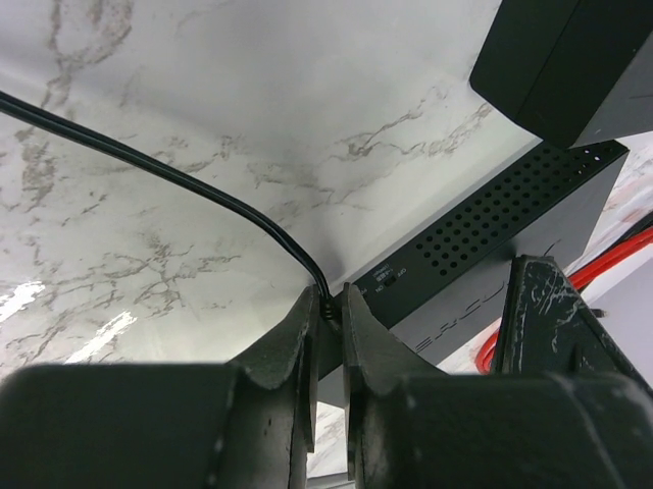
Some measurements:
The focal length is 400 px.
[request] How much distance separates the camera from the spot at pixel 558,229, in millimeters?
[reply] 176
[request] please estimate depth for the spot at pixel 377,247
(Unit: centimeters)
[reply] 15.5
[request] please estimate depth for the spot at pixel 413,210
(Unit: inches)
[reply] 5.9
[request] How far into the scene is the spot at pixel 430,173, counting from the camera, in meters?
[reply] 0.139
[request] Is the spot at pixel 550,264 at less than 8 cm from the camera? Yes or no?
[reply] No
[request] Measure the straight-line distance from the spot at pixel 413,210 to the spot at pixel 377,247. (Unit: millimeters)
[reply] 20
